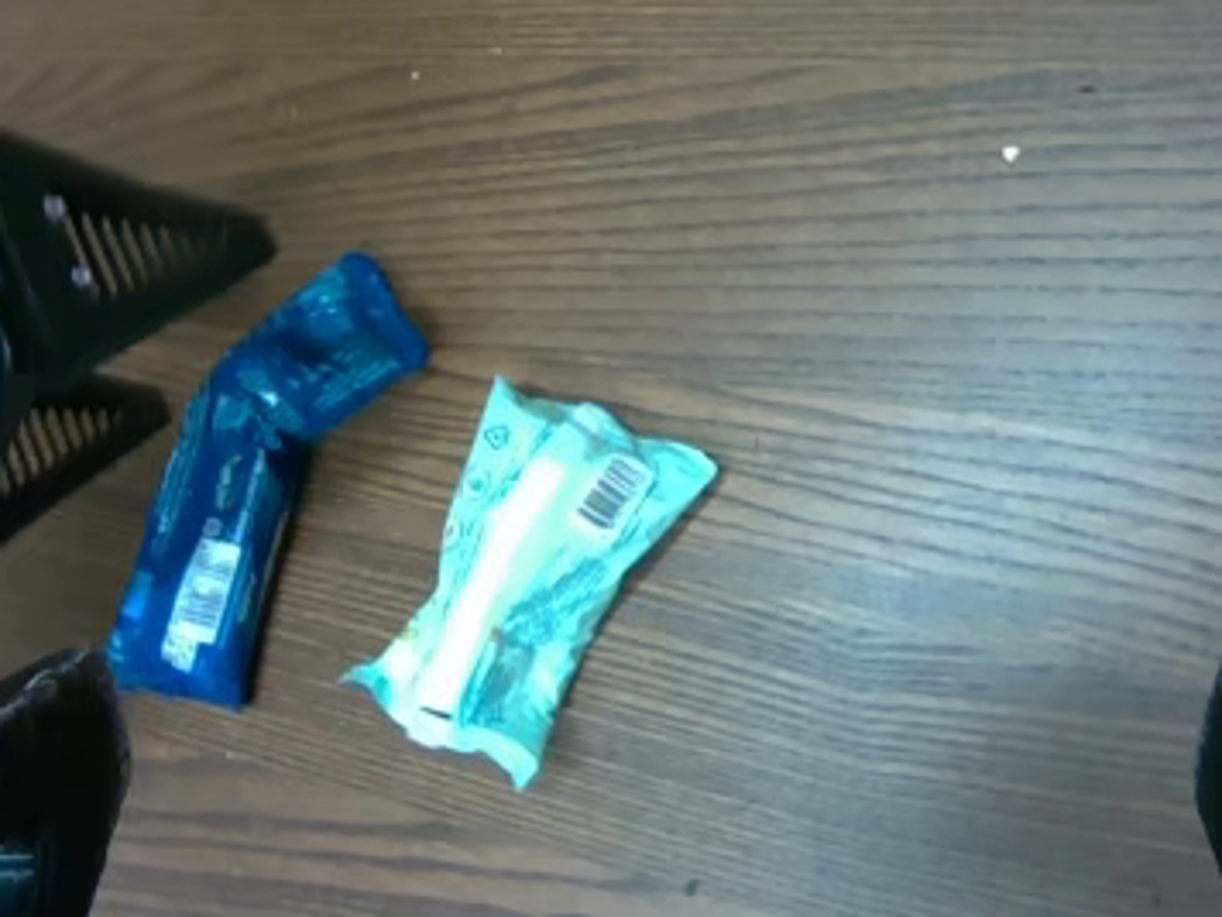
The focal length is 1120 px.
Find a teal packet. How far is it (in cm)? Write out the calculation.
Pixel: (578, 492)
Edge pixels: (444, 748), (612, 417)
Size in the image = √((612 - 444)² + (748 - 417)²) = 371 px
Physical size ≈ 12.0 cm
Depth = focal length × physical size / size in the image = 1120 × 12.0 / 371 = 36.2 cm
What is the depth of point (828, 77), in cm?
40.5
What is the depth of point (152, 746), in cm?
43.5
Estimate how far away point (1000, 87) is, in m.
0.383
